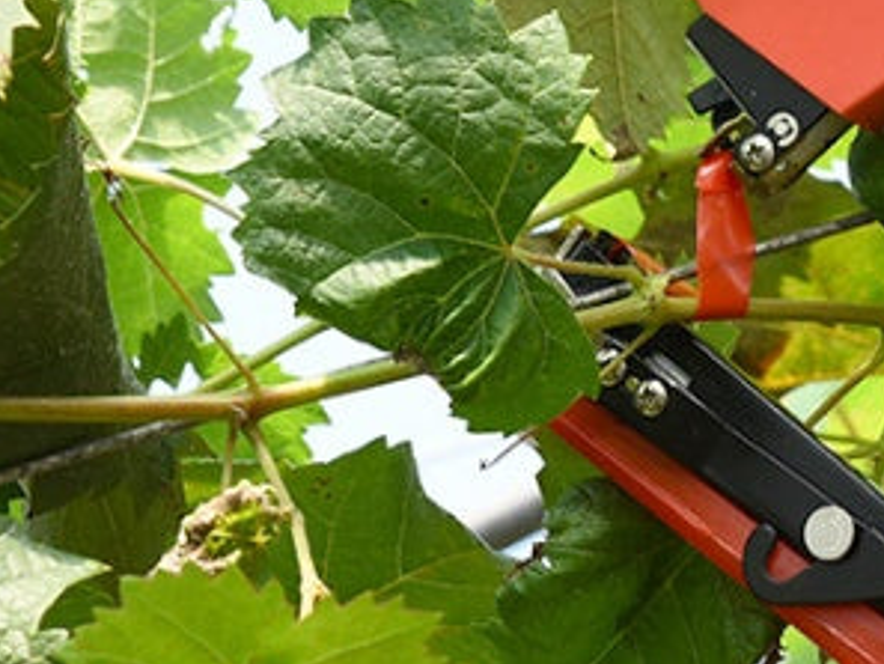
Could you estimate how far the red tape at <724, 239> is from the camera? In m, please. The red tape at <724, 239> sits about 0.796 m away.
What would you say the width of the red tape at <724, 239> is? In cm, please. Roughly 1.1 cm.
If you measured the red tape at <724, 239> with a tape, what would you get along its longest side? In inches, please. close to 1.3 in
